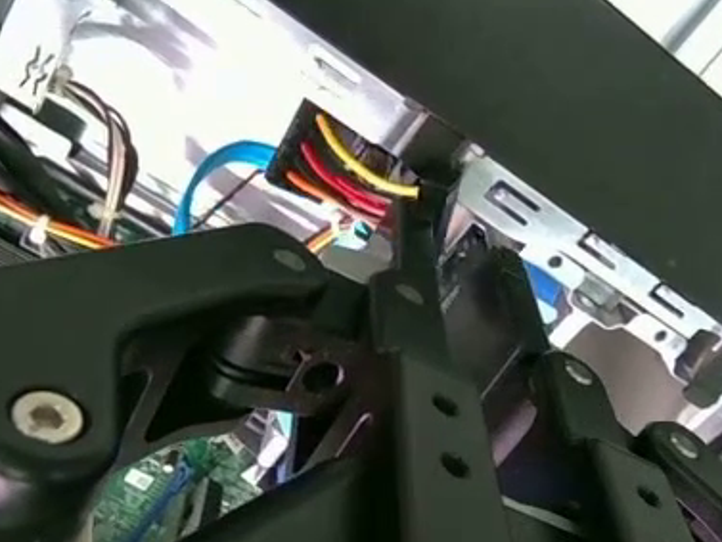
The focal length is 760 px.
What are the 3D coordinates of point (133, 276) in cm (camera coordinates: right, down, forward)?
(-2.8, 0.1, 9.4)

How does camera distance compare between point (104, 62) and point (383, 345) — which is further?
point (104, 62)

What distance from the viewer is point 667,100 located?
14.6 centimetres

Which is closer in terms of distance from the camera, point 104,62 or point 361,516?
point 361,516

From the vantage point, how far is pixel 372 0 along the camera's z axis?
14.1 cm

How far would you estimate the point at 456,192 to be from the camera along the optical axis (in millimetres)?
161

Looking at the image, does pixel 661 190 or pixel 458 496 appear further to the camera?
pixel 661 190

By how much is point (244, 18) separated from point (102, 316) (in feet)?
0.266

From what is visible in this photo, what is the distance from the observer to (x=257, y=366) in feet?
0.371

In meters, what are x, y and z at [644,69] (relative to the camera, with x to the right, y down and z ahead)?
(0.054, -0.038, 0.144)

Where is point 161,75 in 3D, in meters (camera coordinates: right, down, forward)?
(-0.082, -0.081, 0.324)

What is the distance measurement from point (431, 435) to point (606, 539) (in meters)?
0.025

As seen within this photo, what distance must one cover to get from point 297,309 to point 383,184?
59 millimetres

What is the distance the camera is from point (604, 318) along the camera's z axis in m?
0.190

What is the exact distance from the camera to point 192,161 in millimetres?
343

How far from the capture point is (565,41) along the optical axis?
0.142m

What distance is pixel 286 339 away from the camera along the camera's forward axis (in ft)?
0.369

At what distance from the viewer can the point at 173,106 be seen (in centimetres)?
33.0

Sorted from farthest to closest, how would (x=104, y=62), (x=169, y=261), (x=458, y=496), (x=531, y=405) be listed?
(x=104, y=62)
(x=531, y=405)
(x=169, y=261)
(x=458, y=496)

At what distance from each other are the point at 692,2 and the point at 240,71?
0.186 metres

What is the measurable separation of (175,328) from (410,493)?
3.8cm

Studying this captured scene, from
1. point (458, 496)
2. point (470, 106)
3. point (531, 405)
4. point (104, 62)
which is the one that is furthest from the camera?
point (104, 62)

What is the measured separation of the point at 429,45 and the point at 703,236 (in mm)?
71
